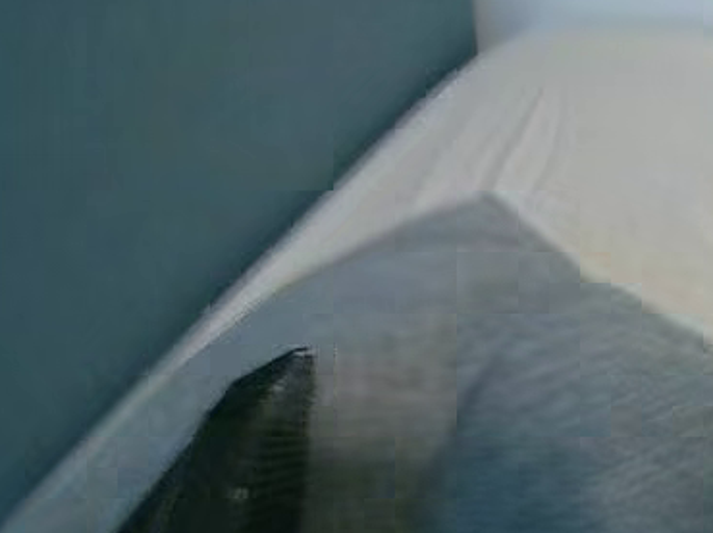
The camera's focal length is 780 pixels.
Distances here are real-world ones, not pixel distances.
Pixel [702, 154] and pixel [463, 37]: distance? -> 28.7 centimeters
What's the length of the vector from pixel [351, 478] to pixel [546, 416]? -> 2.7 centimeters
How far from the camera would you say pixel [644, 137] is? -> 56.5 centimeters
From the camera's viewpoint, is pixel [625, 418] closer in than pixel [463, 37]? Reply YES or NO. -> YES
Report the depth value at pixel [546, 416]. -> 9.8 centimeters
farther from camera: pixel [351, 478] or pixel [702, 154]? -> pixel [702, 154]
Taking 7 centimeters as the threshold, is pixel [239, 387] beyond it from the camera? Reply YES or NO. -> YES
